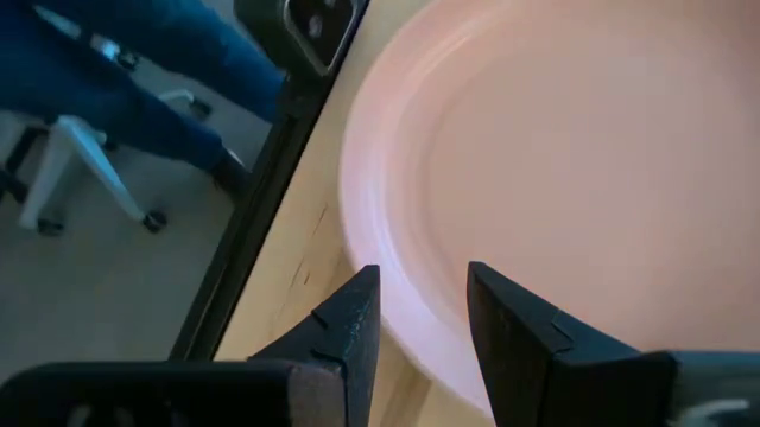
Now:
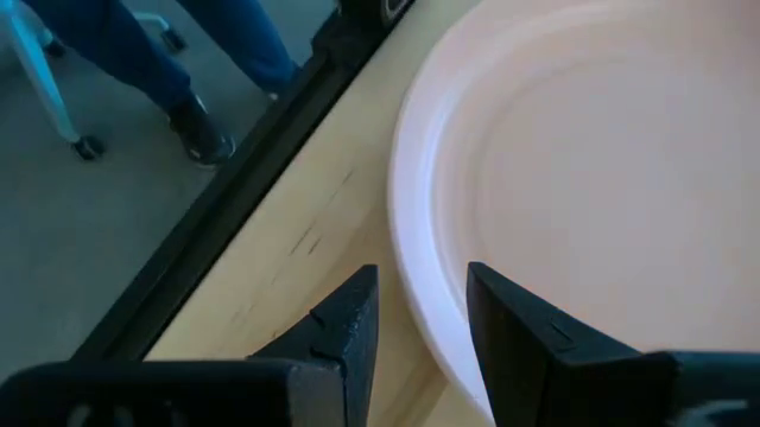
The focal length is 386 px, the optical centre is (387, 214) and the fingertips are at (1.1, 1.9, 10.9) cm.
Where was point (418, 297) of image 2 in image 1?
[386, 315]
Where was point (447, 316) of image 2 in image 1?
[425, 327]
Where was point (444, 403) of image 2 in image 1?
[431, 408]
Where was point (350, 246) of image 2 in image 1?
[335, 271]
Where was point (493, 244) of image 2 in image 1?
[455, 255]
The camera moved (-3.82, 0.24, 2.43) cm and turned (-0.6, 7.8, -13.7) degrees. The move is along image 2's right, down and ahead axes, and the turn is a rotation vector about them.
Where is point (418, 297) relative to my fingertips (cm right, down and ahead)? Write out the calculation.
In image 1: (386, 315)
Lens distortion: small
Without the rotation = (386, 315) rotated by (0.6, -7.8, 13.7) degrees = (310, 303)
Parallax in x = 310 - 418 = -108 px
Pixels from centre = 310 - 387 = -77 px
Depth = (focal length * move right - pixels from centre * move ahead) / parallax = (386 * (-3.82) - (-77) * 2.43) / (-108) = (-1474.52 - (-187.11)) / (-108) = -1287.41 / (-108) = 11.9 cm
Right of the camera = (x - centre x) * depth / focal length = (418 - 387) * 11.9 / 386 = 1.0 cm
Down from the camera = (y - centre y) * depth / focal length = (297 - 214) * 11.9 / 386 = 2.6 cm
Offset = (right, down, depth) - fingertips = (1.0, 2.6, 11.9) - (1.1, 1.9, 10.9) = (-0.1, 0.7, 1.0) cm
If I closed now, would that point be between the fingertips? maybe
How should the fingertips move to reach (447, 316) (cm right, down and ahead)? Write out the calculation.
In image 1: (425, 327)
Lens distortion: small
Without the rotation = (425, 327) rotated by (0.6, -7.8, 13.7) degrees = (346, 322)
Parallax in x = 346 - 447 = -101 px
Pixels from centre = 346 - 387 = -41 px
Depth = (focal length * move right - pixels from centre * move ahead) / parallax = (386 * (-3.82) - (-41) * 2.43) / (-101) = (-1474.52 - (-99.63)) / (-101) = -1374.89 / (-101) = 13.6 cm
Right of the camera = (x - centre x) * depth / focal length = (447 - 387) * 13.6 / 386 = 2.1 cm
Down from the camera = (y - centre y) * depth / focal length = (316 - 214) * 13.6 / 386 = 3.6 cm
Offset = (right, down, depth) - fingertips = (2.1, 3.6, 13.6) - (1.1, 1.9, 10.9) = (1.0, 1.7, 2.7) cm
If I closed now, would that point be between the fingertips? no
